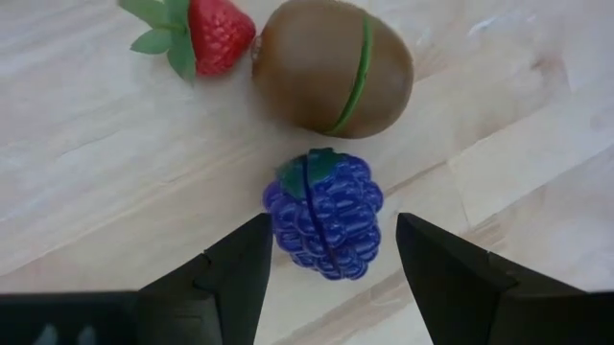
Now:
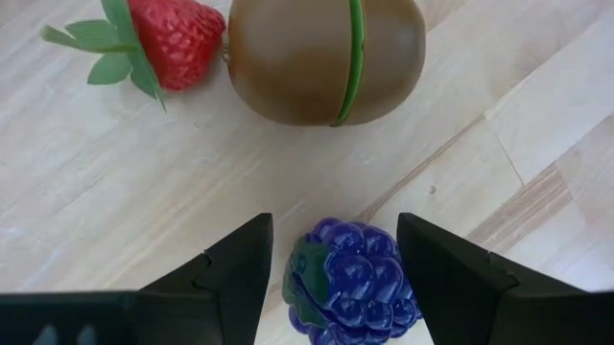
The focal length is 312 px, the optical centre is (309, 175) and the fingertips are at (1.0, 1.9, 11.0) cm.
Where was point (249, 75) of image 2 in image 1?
[272, 75]
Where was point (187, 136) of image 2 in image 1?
[198, 117]
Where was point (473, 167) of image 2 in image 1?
[431, 201]
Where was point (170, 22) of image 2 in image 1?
[217, 18]
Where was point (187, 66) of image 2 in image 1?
[220, 56]
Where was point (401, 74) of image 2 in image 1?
[389, 106]
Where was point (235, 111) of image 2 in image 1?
[244, 106]
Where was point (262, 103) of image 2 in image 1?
[275, 101]
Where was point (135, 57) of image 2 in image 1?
[178, 38]
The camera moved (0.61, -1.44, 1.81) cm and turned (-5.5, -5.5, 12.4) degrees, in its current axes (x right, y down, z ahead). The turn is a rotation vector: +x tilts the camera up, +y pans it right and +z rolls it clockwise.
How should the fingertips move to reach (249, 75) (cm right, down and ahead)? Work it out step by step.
Match in image 1: (272, 75)
Lens distortion: small
Without the rotation = (272, 75) rotated by (5.5, 5.5, -12.4) degrees = (277, 50)
Parallax in x = 277 - 249 = 28 px
Pixels from centre = 277 - 309 = -32 px
Depth = (focal length × move right - pixels from centre × move ahead) / parallax = (312 × 0.61 - (-32) × 1.81) / 28 = (190.32 - (-57.92)) / 28 = 248.24 / 28 = 8.9 cm
Right of the camera = (x - centre x) × depth / focal length = (249 - 309) × 8.9 / 312 = -1.7 cm
Down from the camera = (y - centre y) × depth / focal length = (75 - 175) × 8.9 / 312 = -2.9 cm
From the fingertips = (right, down, depth) - fingertips = (-1.7, -2.9, 8.9) - (1.0, 1.9, 11.0) = (-2.7, -4.8, -2.1) cm
Is that point where the fingertips would close? no
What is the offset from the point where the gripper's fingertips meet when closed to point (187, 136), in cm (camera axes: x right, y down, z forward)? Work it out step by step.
Match in image 1: (198, 117)
Lens distortion: small
Without the rotation = (198, 117) rotated by (5.5, 5.5, -12.4) degrees = (216, 110)
Parallax in x = 216 - 187 = 29 px
Pixels from centre = 216 - 309 = -93 px
Depth = (focal length × move right - pixels from centre × move ahead) / parallax = (312 × 0.61 - (-93) × 1.81) / 29 = (190.32 - (-168.33)) / 29 = 358.65 / 29 = 12.4 cm
Right of the camera = (x - centre x) × depth / focal length = (187 - 309) × 12.4 / 312 = -4.8 cm
Down from the camera = (y - centre y) × depth / focal length = (136 - 175) × 12.4 / 312 = -1.6 cm
From the fingertips = (right, down, depth) - fingertips = (-4.8, -1.6, 12.4) - (1.0, 1.9, 11.0) = (-5.8, -3.5, 1.4) cm
Is that point where the fingertips would close? no
